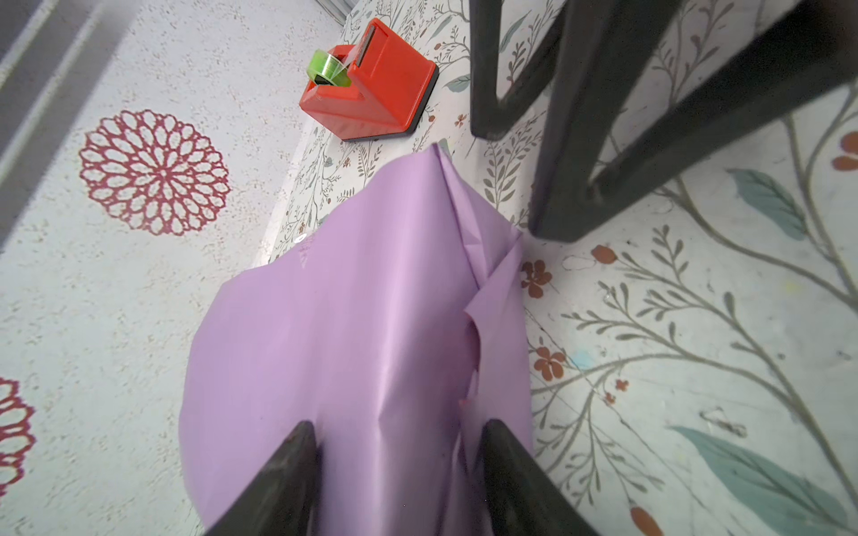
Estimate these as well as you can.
Would you say the red tape dispenser is left or right of the gripper? Reply in plain English.
=> The red tape dispenser is positioned to the gripper's left.
Would the red tape dispenser remain out ahead of the end effector after it moves 9.1 centimetres forward? Return a boolean.
=> True
